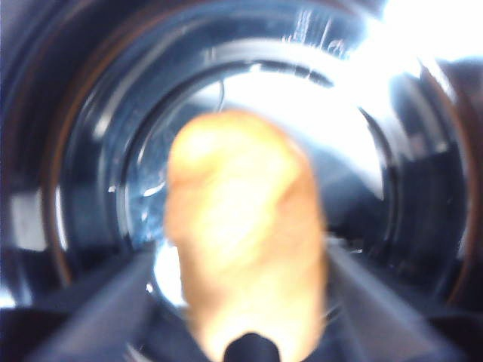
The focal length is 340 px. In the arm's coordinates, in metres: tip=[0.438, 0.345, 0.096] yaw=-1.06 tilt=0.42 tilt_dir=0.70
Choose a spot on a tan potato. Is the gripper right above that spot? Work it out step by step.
Tan potato: pixel (244, 222)
Where the gripper would land: (247, 245)
Gap right in the image ≈ 0.002 m
Gap up in the image ≈ 0.012 m
Image right, in the arm's axes = (cos(yaw), sin(yaw)) = (cos(-1.06), sin(-1.06)) = (0.489, -0.872)
Image up, in the arm's axes = (-sin(yaw), cos(yaw)) = (0.872, 0.489)
Move = gap right · image right + gap up · image up = 0.002 · (0.489, -0.872) + 0.012 · (0.872, 0.489) = (0.011, 0.004) m
New position = tip + move = (0.438, 0.345) + (0.011, 0.004) = (0.449, 0.349) m
Distance to move = √(0.011² + 0.004²) = 0.012 m
Lined up (within 0.02 m)? 0.012 < 0.02, so yes
